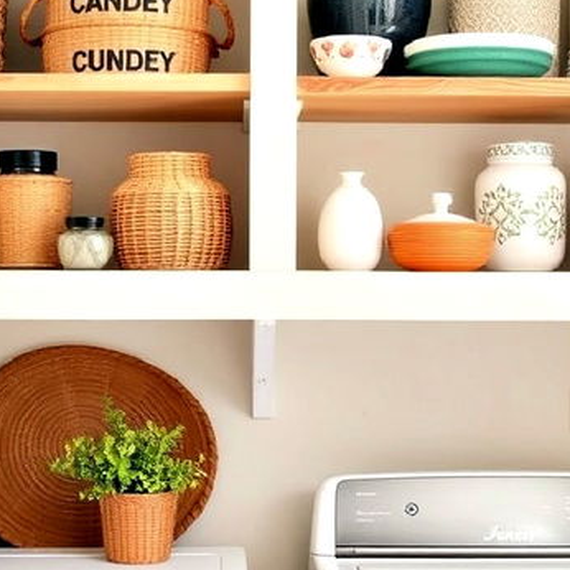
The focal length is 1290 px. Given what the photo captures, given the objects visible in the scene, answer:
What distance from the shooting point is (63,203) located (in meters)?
2.13

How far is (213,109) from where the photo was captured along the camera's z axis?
7.18 ft

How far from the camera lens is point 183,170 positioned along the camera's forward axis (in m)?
2.07

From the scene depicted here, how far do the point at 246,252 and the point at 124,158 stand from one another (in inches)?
11.1

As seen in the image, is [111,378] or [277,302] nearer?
[277,302]

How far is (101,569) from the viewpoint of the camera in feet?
6.92

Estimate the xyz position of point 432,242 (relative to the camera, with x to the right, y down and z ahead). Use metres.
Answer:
(0.23, -0.07, 2.04)

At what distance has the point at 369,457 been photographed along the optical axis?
2.39 metres

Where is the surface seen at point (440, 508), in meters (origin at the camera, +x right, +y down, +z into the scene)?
(0.27, 0.38, 2.21)

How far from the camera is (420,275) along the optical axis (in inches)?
79.2

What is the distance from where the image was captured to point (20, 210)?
82.3 inches

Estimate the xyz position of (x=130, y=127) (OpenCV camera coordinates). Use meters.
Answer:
(-0.28, -0.29, 2.37)

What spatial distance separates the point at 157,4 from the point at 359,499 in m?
0.89

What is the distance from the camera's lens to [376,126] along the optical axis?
7.77 feet

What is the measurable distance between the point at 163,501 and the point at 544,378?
2.50ft

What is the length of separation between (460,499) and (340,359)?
35cm

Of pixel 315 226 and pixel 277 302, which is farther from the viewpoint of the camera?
pixel 315 226

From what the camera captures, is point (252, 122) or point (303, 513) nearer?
point (252, 122)

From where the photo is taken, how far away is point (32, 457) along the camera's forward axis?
2342 mm

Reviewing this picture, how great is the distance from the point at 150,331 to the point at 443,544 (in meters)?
0.65

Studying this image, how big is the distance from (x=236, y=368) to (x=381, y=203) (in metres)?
0.40
